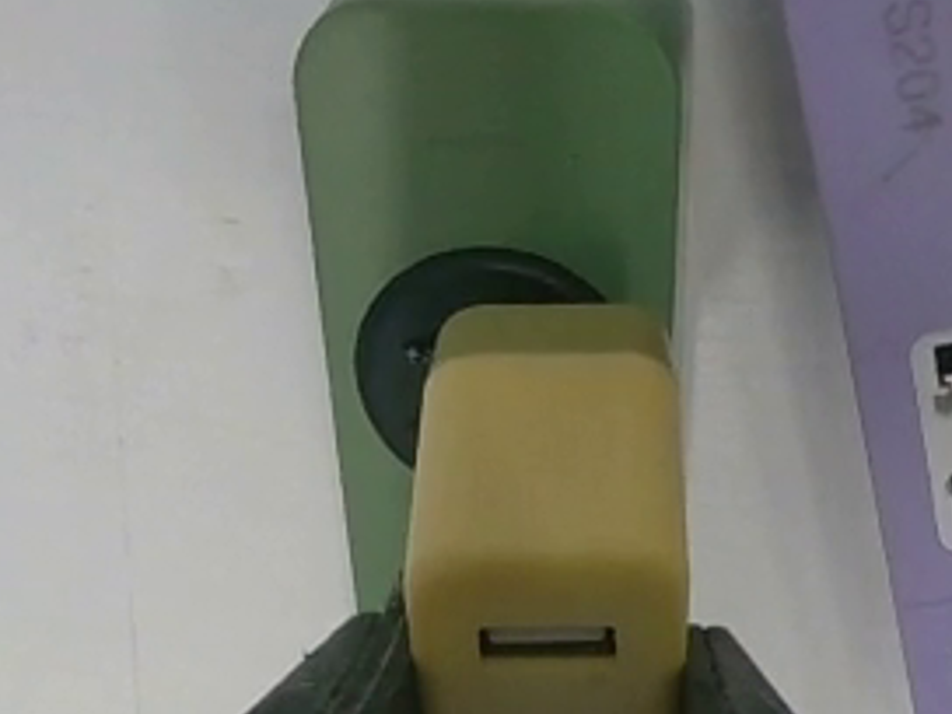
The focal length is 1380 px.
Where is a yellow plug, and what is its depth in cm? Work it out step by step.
Position in the image: (547, 582)
Edge pixels: (407, 572), (687, 572)
Span in pixels = 687 - 407 = 280 px
True span ≈ 2.6 cm
Distance from the camera = focal length · true span / span in pixels = 1380 · 2.6 / 280 = 12.8 cm
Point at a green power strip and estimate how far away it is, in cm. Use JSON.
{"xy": [484, 82], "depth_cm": 15.3}
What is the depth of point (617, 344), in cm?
14.8
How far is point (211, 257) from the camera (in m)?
0.20
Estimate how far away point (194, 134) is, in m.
0.19
